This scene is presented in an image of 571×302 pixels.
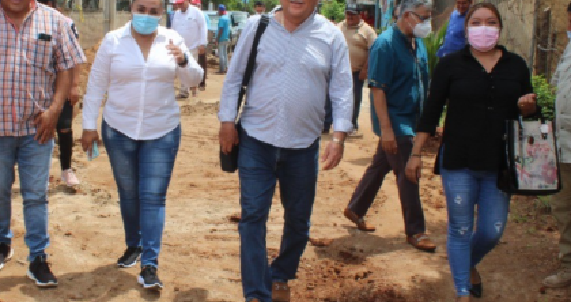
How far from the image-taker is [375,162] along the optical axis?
6.24 metres

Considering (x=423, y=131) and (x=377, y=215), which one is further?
(x=377, y=215)

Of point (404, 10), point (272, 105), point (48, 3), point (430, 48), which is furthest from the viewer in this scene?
point (430, 48)

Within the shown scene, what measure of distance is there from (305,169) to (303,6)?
884 millimetres

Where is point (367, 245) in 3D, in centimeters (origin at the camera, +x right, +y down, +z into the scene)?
(62, 71, 619)

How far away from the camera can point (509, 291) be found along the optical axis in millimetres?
5196

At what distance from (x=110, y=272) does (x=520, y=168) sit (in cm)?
258

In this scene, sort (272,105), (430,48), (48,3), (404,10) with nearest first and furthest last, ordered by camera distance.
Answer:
(272,105)
(404,10)
(48,3)
(430,48)

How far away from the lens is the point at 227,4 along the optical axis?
6826cm

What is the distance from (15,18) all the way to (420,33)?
2764 millimetres

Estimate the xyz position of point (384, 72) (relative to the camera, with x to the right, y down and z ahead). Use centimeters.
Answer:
(67, -53, 559)

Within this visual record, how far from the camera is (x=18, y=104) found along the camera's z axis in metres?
4.58

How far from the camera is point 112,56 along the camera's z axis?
4.80 meters

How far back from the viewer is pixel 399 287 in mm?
5201

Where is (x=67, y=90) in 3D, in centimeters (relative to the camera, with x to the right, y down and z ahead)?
(-131, -36, 480)

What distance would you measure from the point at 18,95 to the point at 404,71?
8.60ft

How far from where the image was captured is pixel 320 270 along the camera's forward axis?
5543 millimetres

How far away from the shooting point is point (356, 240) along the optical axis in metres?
6.33

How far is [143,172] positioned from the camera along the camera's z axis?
4856mm

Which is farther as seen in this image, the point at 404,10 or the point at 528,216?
the point at 528,216

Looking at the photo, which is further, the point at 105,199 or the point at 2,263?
the point at 105,199

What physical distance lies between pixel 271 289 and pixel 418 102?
1875mm

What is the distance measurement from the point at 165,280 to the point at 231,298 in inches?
18.7
